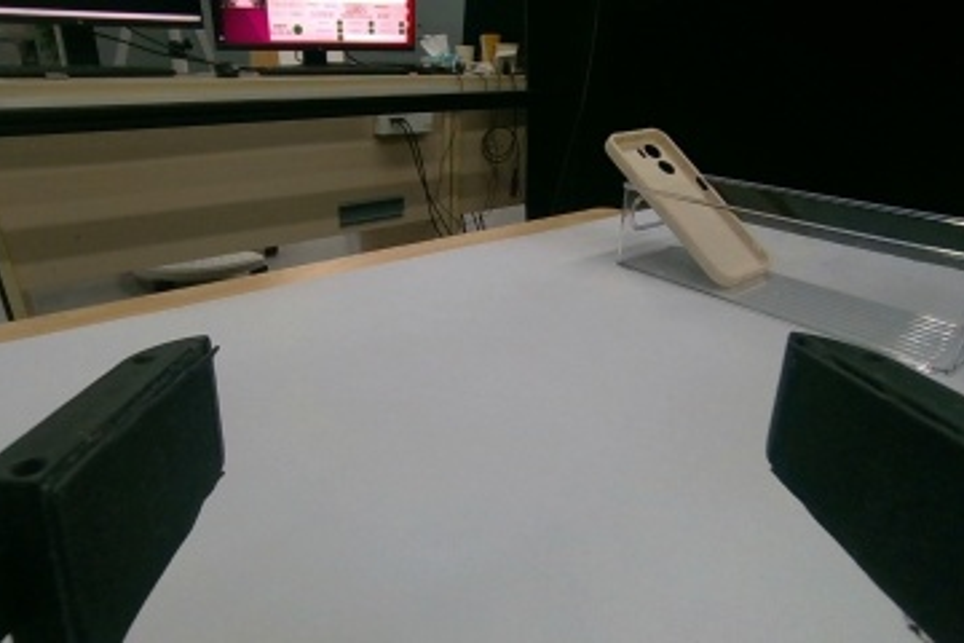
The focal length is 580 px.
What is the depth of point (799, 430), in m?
0.086
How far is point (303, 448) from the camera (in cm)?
27.9
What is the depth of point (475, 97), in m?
1.361
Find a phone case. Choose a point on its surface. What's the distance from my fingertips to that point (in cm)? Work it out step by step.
Where the fingertips would meet: at (481, 360), depth ≈ 11.4 cm
Phone case: at (684, 204), depth ≈ 49.5 cm
Forward = object depth − fingertip depth = 49.5 − 11.4 = 38.1 cm
Right of the fingertips ≈ 20.5 cm
Down from the fingertips ≈ -10.7 cm
Straight-line distance = √(forward² + right² + down²) = √(38.1² + 20.5² + (-10.7)²) = 44.6 cm
